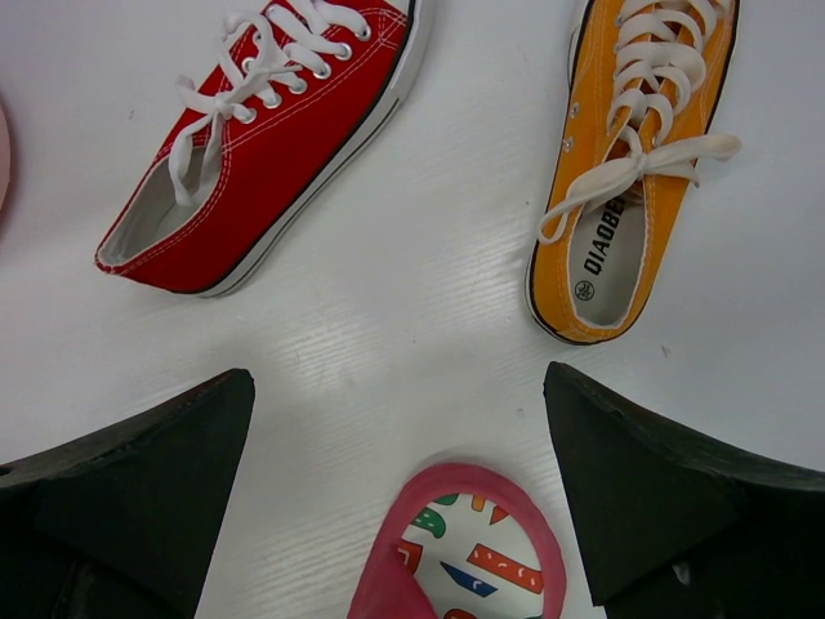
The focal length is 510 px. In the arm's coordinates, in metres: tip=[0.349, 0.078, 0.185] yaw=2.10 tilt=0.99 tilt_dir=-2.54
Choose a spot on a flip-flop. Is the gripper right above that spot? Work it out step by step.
Flip-flop: pixel (465, 548)
Spot straight below the gripper: (434, 373)
Gap right in the picture ~ 0.017 m
Gap up in the picture ~ -0.091 m
Picture right, in the arm's axes = (cos(yaw), sin(yaw)) = (cos(2.10), sin(2.10)) = (-0.505, 0.863)
Picture up, in the arm's axes = (-sin(yaw), cos(yaw)) = (-0.863, -0.505)
Move = gap right * picture right + gap up * picture up = 0.017 * (-0.505, 0.863) + (-0.091) * (-0.863, -0.505) = (0.070, 0.061) m
New position = tip + move = (0.349, 0.078) + (0.070, 0.061) = (0.419, 0.139) m
Distance to move = sqrt(0.070**2 + 0.061**2) = 0.093 m
Lined up (within 0.02 m)? 0.093 >= 0.02, so no
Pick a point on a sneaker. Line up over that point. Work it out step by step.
Sneaker: pixel (313, 76)
Spot straight below the gripper: (434, 373)
Gap right in the picture ~ -0.058 m
Gap up in the picture ~ 0.157 m
Picture right, in the arm's axes = (cos(yaw), sin(yaw)) = (cos(2.10), sin(2.10)) = (-0.505, 0.863)
Picture up, in the arm's axes = (-sin(yaw), cos(yaw)) = (-0.863, -0.505)
Move = gap right * picture right + gap up * picture up = -0.058 * (-0.505, 0.863) + 0.157 * (-0.863, -0.505) = (-0.106, -0.129) m
New position = tip + move = (0.349, 0.078) + (-0.106, -0.129) = (0.243, -0.051) m
Distance to move = sqrt((-0.106)**2 + (-0.129)**2) = 0.167 m
Lined up already (within 0.02 m)? 0.167 >= 0.02, so no
